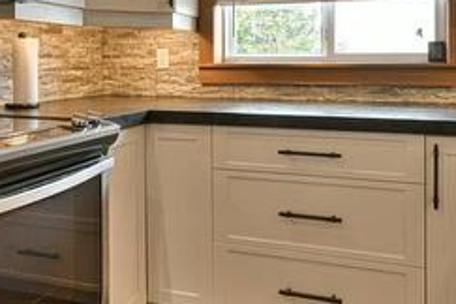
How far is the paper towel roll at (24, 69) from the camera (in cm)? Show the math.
Endpoints: (26, 33), (25, 107)
Real span ≈ 30.1 cm
Apparent span = √((26 - 25)² + (107 - 33)²) = 74 px
Focal length ≈ 560 px
Depth = focal length × real span / apparent span = 560 × 30.1 / 74 = 227.8 cm
